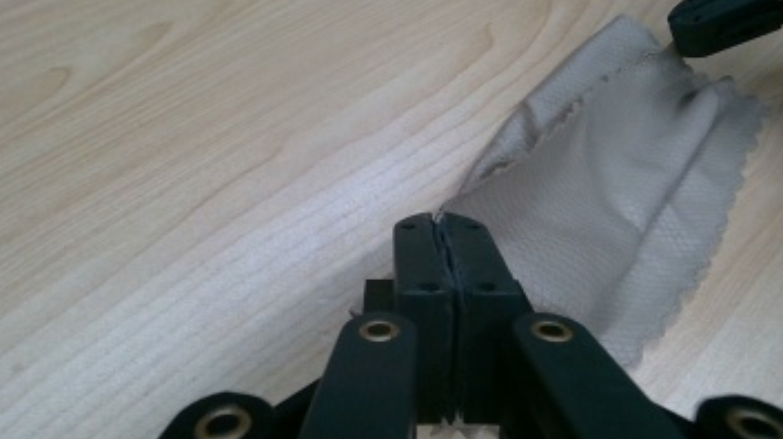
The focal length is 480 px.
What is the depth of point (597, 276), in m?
0.184
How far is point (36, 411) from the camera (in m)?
0.153
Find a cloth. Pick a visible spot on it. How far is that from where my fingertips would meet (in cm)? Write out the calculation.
Where the fingertips would meet: at (429, 258), depth ≈ 11.4 cm
Cloth: at (604, 178), depth ≈ 20.6 cm
Ahead = object depth - fingertip depth = 20.6 - 11.4 = 9.2 cm
Right of the fingertips ≈ 8.3 cm
Down from the fingertips ≈ -2.8 cm
Straight-line distance = sqrt(ahead^2 + right^2 + down^2) = sqrt(9.2^2 + 8.3^2 + (-2.8)^2) = 12.7 cm
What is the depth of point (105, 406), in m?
0.155
